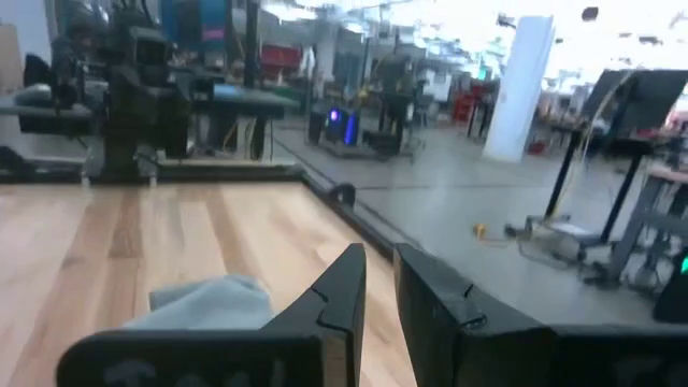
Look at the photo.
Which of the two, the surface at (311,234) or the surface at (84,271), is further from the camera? The surface at (311,234)
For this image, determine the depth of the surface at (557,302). Approximately 220 centimetres
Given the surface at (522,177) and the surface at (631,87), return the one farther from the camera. The surface at (522,177)
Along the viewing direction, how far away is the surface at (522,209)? Approximately 391 centimetres
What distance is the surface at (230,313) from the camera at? Approximately 33 centimetres
